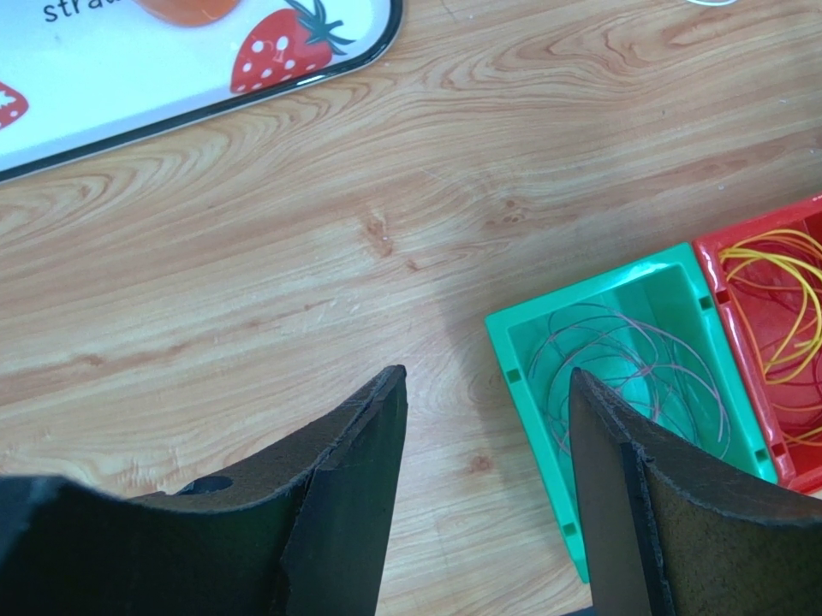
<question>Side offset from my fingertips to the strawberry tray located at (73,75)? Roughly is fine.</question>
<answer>0.28 m left</answer>
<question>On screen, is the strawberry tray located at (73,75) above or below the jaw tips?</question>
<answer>above</answer>
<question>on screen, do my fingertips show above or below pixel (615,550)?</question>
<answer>above</answer>
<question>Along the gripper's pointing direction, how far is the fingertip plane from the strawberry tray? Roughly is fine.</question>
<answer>approx. 0.28 m</answer>
